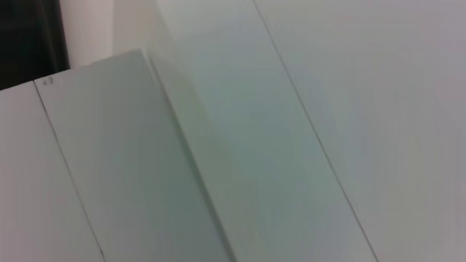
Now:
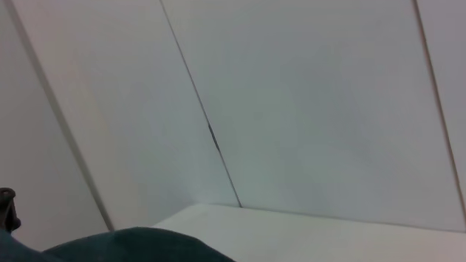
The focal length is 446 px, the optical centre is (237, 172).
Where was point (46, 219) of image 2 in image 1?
out of view
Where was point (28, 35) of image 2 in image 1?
[205, 182]
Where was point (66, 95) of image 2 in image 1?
[237, 234]
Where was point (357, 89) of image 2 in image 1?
out of view
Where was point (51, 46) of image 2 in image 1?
[225, 192]
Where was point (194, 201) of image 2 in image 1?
out of view
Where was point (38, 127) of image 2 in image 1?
out of view
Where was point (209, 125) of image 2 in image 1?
out of view
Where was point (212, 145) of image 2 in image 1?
out of view
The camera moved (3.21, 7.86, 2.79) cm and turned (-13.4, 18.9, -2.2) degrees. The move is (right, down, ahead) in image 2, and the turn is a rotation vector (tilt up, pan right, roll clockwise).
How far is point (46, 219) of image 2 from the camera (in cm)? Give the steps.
Match in image 1: out of view, so can't triangulate
Depth ≈ 131.5 cm
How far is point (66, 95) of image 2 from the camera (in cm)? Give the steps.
Match in image 1: (237, 234)
Lens distortion: small
With the camera's turn undone = (237, 234) rotated by (13.4, -18.9, 2.2) degrees = (84, 126)
Disparity in y = 126 - 95 = 31 px
Pixels from centre = 126 - 172 = -46 px
Depth = (focal length * move down - pixels from centre * move ahead) / disparity = (446 * 7.86 - (-46) * 2.79) / 31 = (3505.56 - (-128.34)) / 31 = 3633.9 / 31 = 117.2 cm
